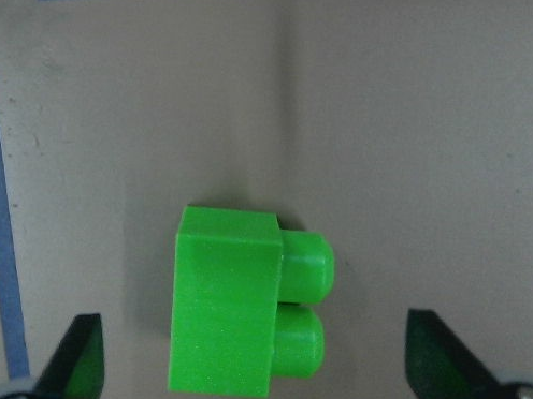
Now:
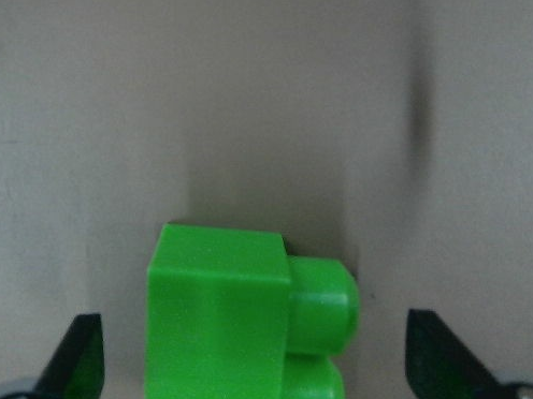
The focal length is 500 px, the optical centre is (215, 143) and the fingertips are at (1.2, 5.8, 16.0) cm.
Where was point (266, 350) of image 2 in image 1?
[262, 297]
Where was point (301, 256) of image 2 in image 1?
[290, 230]
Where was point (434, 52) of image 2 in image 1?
[392, 75]
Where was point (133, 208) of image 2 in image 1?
[161, 193]
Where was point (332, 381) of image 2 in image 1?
[314, 327]
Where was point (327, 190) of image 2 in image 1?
[311, 179]
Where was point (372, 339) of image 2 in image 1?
[347, 299]
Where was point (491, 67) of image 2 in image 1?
[435, 87]
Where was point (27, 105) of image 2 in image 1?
[80, 113]
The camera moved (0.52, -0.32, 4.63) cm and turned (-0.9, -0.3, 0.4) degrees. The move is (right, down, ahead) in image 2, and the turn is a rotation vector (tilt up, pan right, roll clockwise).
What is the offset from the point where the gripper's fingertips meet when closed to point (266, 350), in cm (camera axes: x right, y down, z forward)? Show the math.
Same point in image 1: (262, 297)
Lens distortion: small
With the camera's turn undone = (262, 297) rotated by (0.9, 0.3, -0.4) degrees = (265, 288)
Disparity in y = 288 − 350 = -62 px
Pixels from centre = 288 − 143 = 145 px
Depth = (focal length × move down − pixels from centre × move ahead) ÷ disparity = (500 × (-0.32) − 145 × 4.63) ÷ (-62) = (-160 − 671.35) ÷ (-62) = -831.35 ÷ (-62) = 13.4 cm
Right of the camera = (x − centre x) × depth ÷ focal length = (266 − 215) × 13.4 ÷ 500 = 1.4 cm
Down from the camera = (y − centre y) × depth ÷ focal length = (350 − 143) × 13.4 ÷ 500 = 5.5 cm
From the fingertips = (right, down, depth) − fingertips = (1.4, 5.5, 13.4) − (1.2, 5.8, 16.0) = (0.2, -0.3, -2.6) cm
Is that point where the fingertips would close? maybe
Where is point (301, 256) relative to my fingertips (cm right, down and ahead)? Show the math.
Same point in image 1: (290, 230)
Lens distortion: small
With the camera's turn undone = (290, 230) rotated by (0.9, 0.3, -0.4) degrees = (293, 221)
Disparity in y = 221 − 256 = -35 px
Pixels from centre = 221 − 143 = 78 px
Depth = (focal length × move down − pixels from centre × move ahead) ÷ disparity = (500 × (-0.32) − 78 × 4.63) ÷ (-35) = (-160 − 361.14) ÷ (-35) = -521.14 ÷ (-35) = 14.9 cm
Right of the camera = (x − centre x) × depth ÷ focal length = (301 − 215) × 14.9 ÷ 500 = 2.6 cm
Down from the camera = (y − centre y) × depth ÷ focal length = (256 − 143) × 14.9 ÷ 500 = 3.4 cm
From the fingertips = (right, down, depth) − fingertips = (2.6, 3.4, 14.9) − (1.2, 5.8, 16.0) = (1.4, -2.4, -1.1) cm
Is that point where the fingertips would close? no
